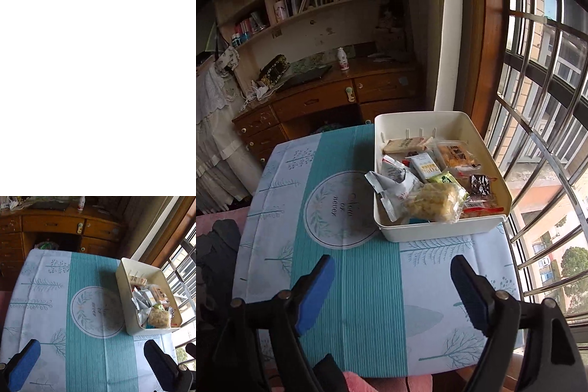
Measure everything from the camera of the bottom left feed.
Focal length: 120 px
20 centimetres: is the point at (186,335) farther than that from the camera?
yes
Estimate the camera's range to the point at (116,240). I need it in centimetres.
98.1
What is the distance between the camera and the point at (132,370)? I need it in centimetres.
33.2
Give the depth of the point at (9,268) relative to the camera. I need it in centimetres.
102.9
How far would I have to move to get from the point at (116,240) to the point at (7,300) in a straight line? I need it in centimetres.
91.5
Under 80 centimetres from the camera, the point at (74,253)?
yes
